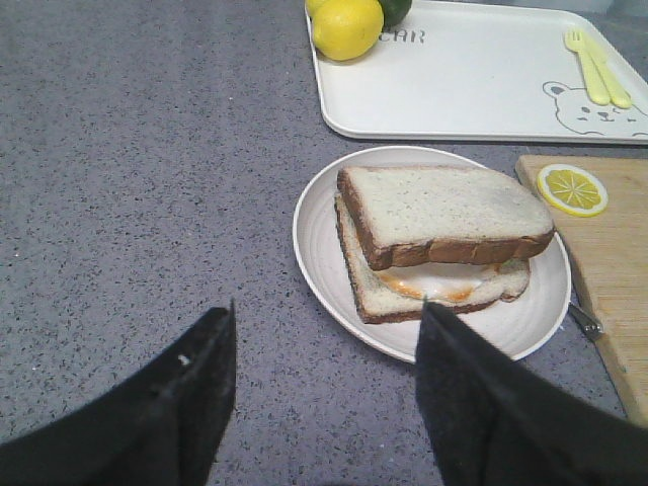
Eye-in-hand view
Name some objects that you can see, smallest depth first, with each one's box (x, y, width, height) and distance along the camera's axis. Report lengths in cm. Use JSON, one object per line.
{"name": "sandwich", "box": [334, 166, 221, 158], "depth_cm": 31.1}
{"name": "white plate", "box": [293, 146, 278, 216], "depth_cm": 33.8}
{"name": "metal utensil", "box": [568, 302, 35, 40], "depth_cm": 34.4}
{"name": "wooden cutting board", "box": [515, 155, 133, 271], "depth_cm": 39.3}
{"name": "lemon slice", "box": [537, 164, 72, 53], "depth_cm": 42.5}
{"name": "yellow lemon", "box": [312, 0, 72, 61], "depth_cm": 50.0}
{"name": "yellow knife", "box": [583, 34, 49, 74], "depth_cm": 54.8}
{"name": "white tray", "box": [311, 0, 337, 144], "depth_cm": 55.2}
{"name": "metal utensil", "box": [564, 29, 47, 76], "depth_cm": 61.6}

